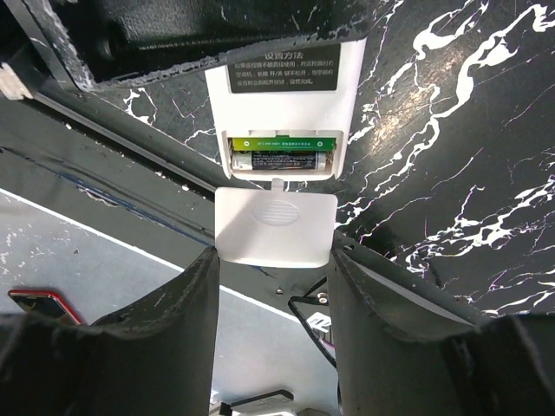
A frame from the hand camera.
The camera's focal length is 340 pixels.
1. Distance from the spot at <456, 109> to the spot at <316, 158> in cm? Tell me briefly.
Somewhere around 17.3 cm.
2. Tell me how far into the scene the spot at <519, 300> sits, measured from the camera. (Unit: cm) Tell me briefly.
The spot at <519, 300> sits about 41.2 cm away.
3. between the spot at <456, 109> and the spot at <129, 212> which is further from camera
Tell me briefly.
The spot at <129, 212>, I'd say.
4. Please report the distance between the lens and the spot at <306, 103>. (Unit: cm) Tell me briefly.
About 12.2 cm from the camera.
